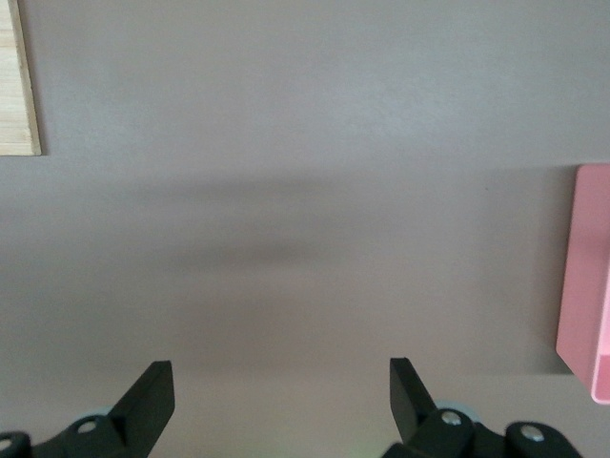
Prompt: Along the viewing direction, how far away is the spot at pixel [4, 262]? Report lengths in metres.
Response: The distance from the camera to the spot at pixel [4, 262] is 0.624m.

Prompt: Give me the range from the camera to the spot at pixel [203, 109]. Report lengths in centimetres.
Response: The spot at pixel [203, 109] has a depth from the camera of 54.3cm.

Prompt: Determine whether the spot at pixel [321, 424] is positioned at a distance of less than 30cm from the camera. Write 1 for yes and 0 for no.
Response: 0

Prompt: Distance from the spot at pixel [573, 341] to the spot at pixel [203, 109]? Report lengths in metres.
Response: The 3D distance between the spot at pixel [203, 109] and the spot at pixel [573, 341] comes to 0.634m.

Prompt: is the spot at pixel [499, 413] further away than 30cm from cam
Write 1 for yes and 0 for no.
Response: 1

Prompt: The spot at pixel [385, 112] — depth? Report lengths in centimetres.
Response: The z-distance from the camera to the spot at pixel [385, 112] is 52.3cm.

